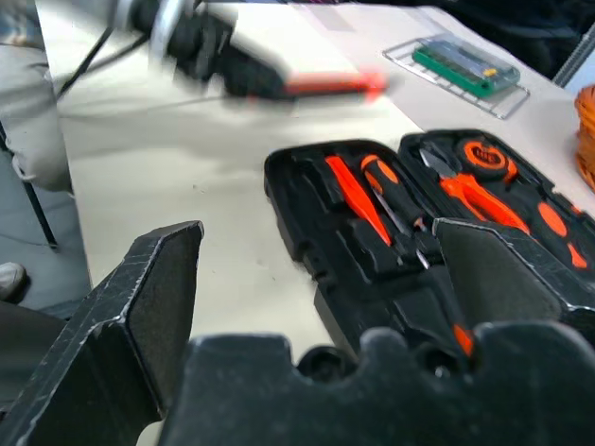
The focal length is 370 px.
| the surface at x=544, y=228 depth | 0.319 m |
| nearest to cam (the surface at x=336, y=187|the surface at x=421, y=69) | the surface at x=336, y=187 |
| farther from viewpoint the surface at x=304, y=216 vs the surface at x=386, y=13 | the surface at x=386, y=13 |
